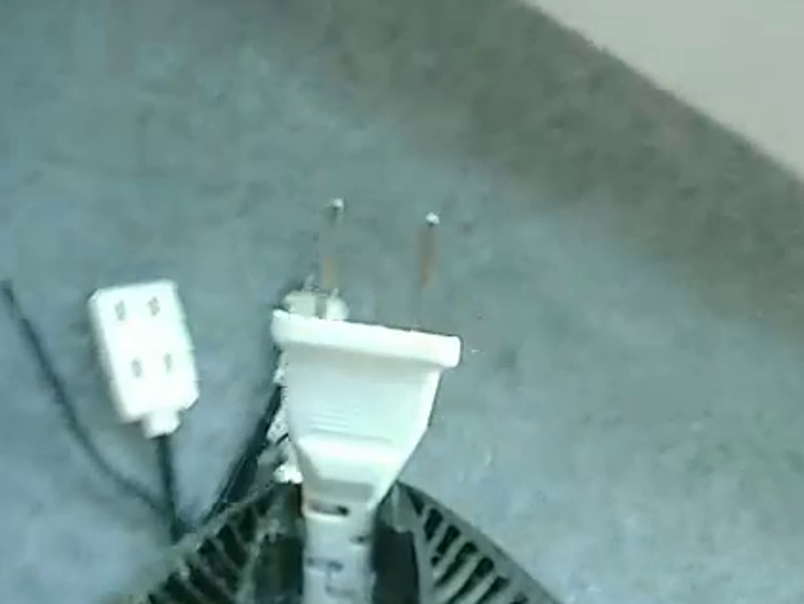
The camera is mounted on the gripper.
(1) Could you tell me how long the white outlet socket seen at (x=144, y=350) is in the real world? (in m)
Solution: 0.058
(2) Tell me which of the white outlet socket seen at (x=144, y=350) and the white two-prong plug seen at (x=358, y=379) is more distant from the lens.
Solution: white outlet socket
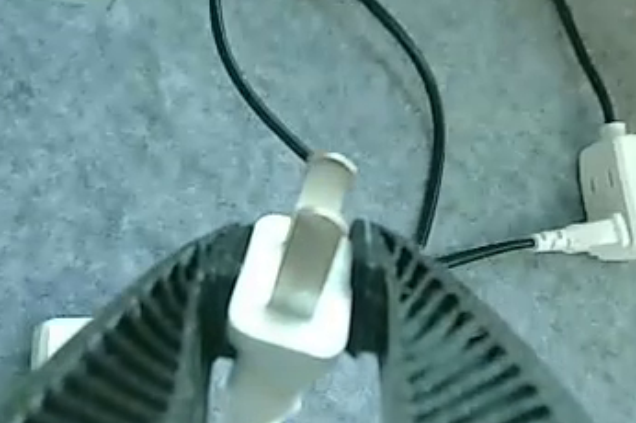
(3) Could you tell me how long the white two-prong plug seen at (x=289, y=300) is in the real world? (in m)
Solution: 0.023
